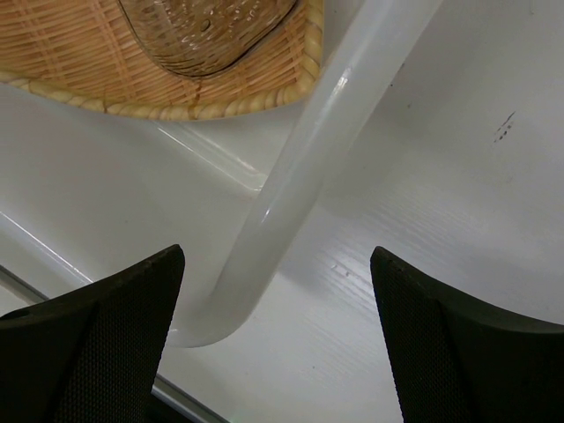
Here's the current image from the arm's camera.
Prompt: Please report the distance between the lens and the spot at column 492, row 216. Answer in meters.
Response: 0.217 m

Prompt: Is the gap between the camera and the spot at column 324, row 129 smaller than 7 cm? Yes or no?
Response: no

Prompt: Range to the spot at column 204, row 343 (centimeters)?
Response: 14.2 cm

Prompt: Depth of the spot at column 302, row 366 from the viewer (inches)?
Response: 11.2 in

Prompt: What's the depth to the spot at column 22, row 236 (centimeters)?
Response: 32.6 cm

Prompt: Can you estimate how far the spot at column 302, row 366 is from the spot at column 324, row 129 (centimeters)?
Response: 23.7 cm

